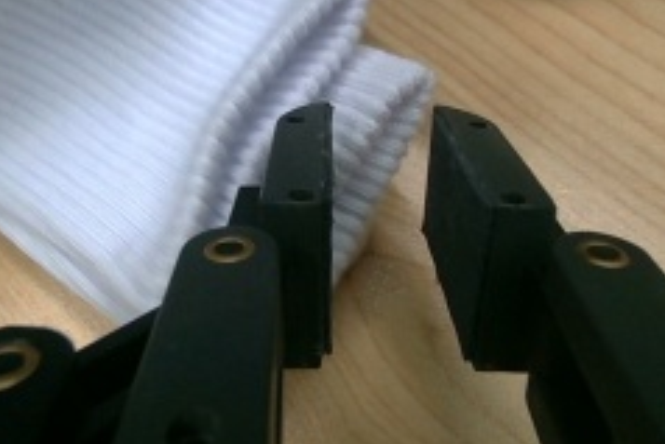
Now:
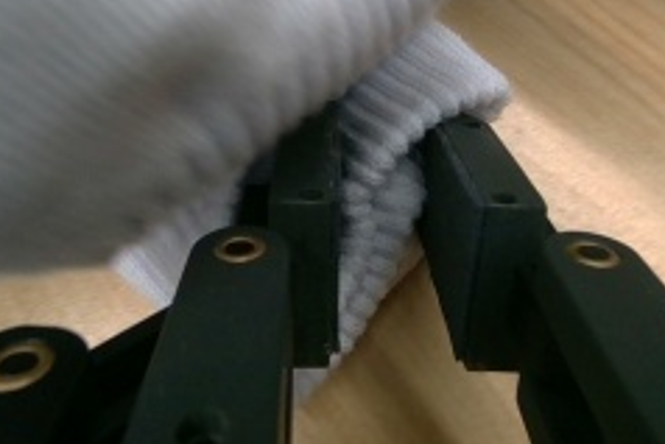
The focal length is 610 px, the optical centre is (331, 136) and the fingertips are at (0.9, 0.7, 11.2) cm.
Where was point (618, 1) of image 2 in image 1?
[419, 0]
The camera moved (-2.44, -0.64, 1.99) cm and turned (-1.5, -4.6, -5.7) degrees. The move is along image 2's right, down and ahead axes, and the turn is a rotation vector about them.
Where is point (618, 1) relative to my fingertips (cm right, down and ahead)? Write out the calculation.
In image 1: (419, 0)
Lens distortion: small
With the camera's turn undone = (419, 0) rotated by (1.5, 4.6, 5.7) degrees = (485, -7)
Parallax in x = 485 − 618 = -133 px
Pixels from centre = 485 − 331 = 154 px
Depth = (focal length × move right − pixels from centre × move ahead) ÷ parallax = (610 × (-2.44) − 154 × 1.99) ÷ (-133) = (-1488.4 − 306.46) ÷ (-133) = -1794.86 ÷ (-133) = 13.5 cm
Right of the camera = (x − centre x) × depth ÷ focal length = (618 − 331) × 13.5 ÷ 610 = 6.4 cm
Down from the camera = (y − centre y) × depth ÷ focal length = (1 − 136) × 13.5 ÷ 610 = -3.0 cm
From the fingertips = (right, down, depth) − fingertips = (6.4, -3.0, 13.5) − (0.9, 0.7, 11.2) = (5.5, -3.7, 2.3) cm
Would the fingertips close on that exact spot? no
